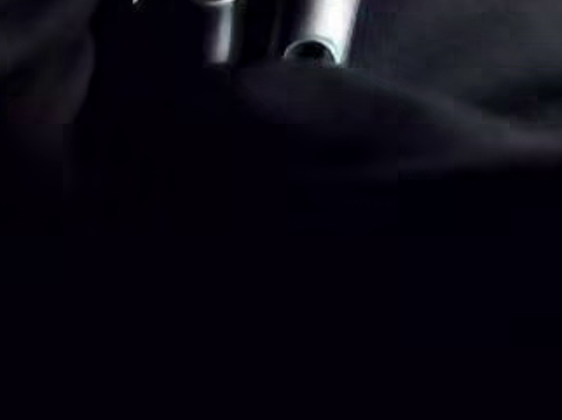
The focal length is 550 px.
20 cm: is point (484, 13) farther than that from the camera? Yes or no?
No

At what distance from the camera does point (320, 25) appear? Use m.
0.097 m

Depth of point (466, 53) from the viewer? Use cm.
11.4 cm

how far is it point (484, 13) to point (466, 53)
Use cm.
0.8 cm

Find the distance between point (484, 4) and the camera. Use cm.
11.6 cm

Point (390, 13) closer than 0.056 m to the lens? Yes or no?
No

